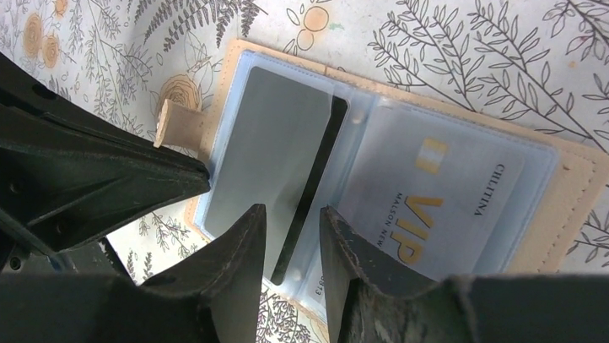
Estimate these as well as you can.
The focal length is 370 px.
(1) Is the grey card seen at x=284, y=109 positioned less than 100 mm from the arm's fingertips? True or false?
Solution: true
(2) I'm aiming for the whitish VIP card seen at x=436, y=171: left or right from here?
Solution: Right, judging by the image.
